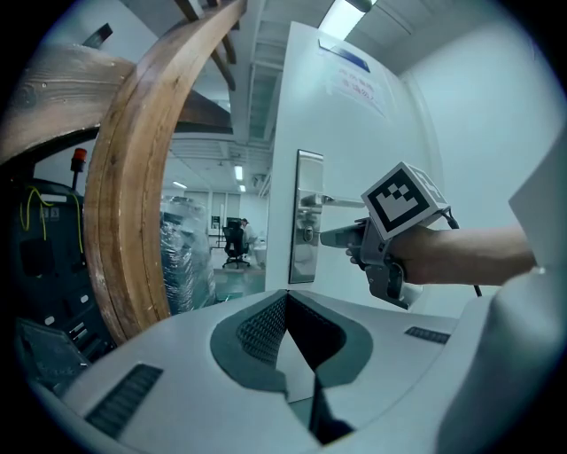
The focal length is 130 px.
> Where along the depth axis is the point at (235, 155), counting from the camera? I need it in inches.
Roughly 105.0 in.
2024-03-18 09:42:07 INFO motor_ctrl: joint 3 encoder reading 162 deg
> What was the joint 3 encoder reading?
162 deg
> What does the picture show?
A fisheye view of a hand holding a gripper device with a marker cube near the handle of a white door, with a room visible beyond.
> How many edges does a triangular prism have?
Nine
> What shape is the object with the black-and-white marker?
A cube
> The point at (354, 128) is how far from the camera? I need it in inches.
Roughly 13.3 in.
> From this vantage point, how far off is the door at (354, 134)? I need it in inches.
Roughly 13.3 in.
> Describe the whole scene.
A wide fisheye view looks past a gripper's dark jaws towards a white door with a metal handle plate, where an arm reaches in from the right with a device carrying a patterned cube. Curved wooden beams and dark equipment with an orange-red light stand on the left. In the background, a person sits near an office chair in a brightly lit room.
